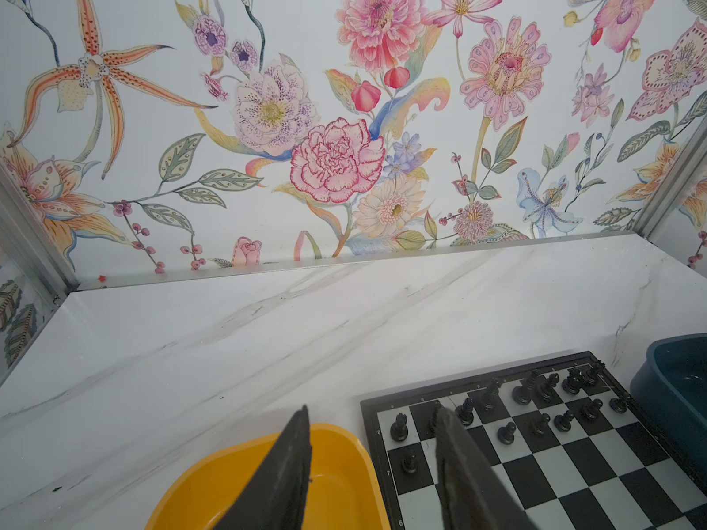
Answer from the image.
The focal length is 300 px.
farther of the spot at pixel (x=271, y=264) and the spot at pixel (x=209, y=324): The spot at pixel (x=271, y=264)
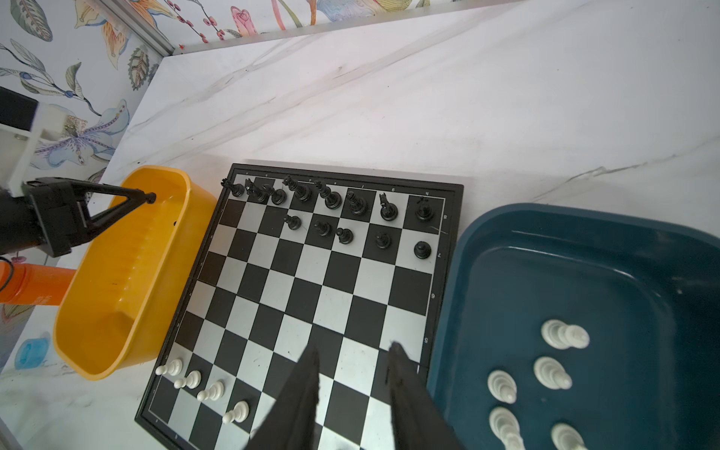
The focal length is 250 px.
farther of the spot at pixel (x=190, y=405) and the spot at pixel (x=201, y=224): The spot at pixel (x=201, y=224)
